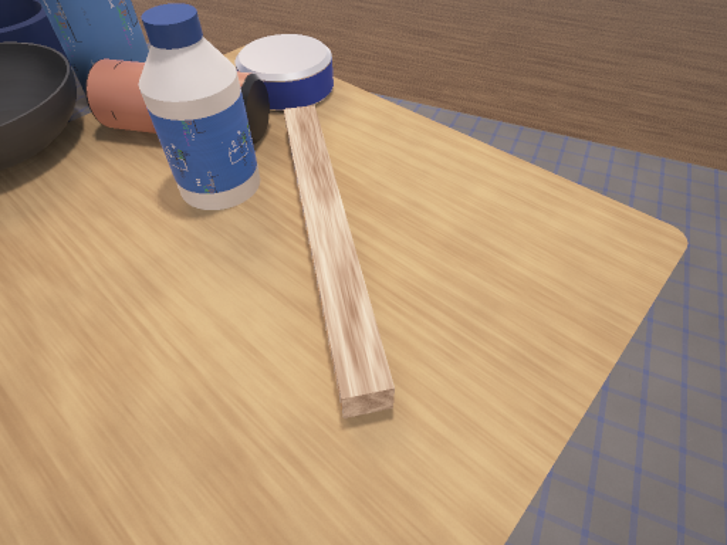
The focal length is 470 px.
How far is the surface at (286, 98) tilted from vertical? 0 deg
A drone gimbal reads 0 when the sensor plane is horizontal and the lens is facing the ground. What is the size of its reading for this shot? 41 deg
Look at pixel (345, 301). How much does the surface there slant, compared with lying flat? 0 deg
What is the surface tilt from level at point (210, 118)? 89 deg
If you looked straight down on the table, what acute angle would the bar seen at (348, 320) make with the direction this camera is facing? 11 deg
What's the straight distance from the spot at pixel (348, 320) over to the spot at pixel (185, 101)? 158 millimetres
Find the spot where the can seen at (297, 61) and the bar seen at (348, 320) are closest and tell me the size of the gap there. 27 millimetres
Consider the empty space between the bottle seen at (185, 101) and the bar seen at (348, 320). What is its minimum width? 26 millimetres
